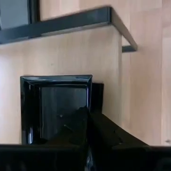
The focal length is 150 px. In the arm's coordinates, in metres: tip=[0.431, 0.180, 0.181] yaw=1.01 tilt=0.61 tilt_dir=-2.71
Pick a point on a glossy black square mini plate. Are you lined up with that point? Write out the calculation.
Glossy black square mini plate: at (55, 101)
Going straight down, the gripper lands at: (102, 107)
Error right in the image ≈ -0.034 m
Error up in the image ≈ 0.006 m
Image right, in the arm's axes = (cos(yaw), sin(yaw)) = (cos(1.01), sin(1.01)) = (0.532, 0.847)
Image up, in the arm's axes = (-sin(yaw), cos(yaw)) = (-0.847, 0.532)
Move = error right × image right + error up × image up = -0.034 × (0.532, 0.847) + 0.006 × (-0.847, 0.532) = (-0.023, -0.026) m
New position = tip + move = (0.431, 0.180) + (-0.023, -0.026) = (0.408, 0.154) m
Distance to move = √((-0.023)² + (-0.026)²) = 0.035 m
Lined up (within 0.02 m)? 0.035 ≥ 0.02, so no
